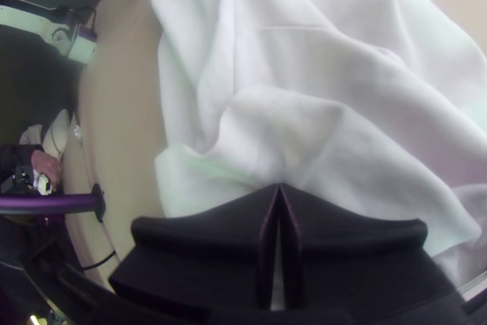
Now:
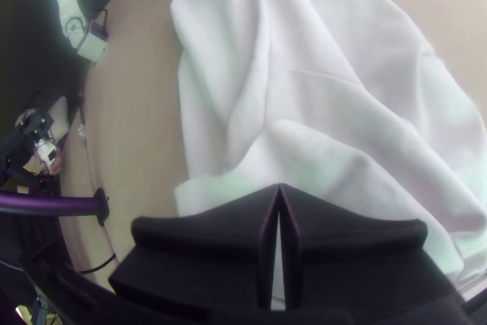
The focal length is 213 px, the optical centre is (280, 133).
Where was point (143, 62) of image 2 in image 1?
[127, 52]
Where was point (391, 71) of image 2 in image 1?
[366, 8]
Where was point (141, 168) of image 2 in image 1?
[129, 153]
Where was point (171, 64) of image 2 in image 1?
[152, 47]
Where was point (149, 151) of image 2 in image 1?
[135, 134]
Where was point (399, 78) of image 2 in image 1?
[376, 14]
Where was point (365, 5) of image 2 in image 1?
out of view
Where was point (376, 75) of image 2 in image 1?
[350, 13]
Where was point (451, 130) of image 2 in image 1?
[446, 60]
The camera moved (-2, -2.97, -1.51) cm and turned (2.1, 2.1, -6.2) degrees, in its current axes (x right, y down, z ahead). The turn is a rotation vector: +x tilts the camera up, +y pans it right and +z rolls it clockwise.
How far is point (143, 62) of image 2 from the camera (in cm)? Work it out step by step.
Match in image 1: (127, 52)
Lens distortion: too large to triangulate
Estimated depth: about 23.5 cm
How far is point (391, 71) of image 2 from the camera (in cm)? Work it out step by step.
Match in image 1: (366, 8)
Lens distortion: too large to triangulate
Estimated depth: about 14.4 cm
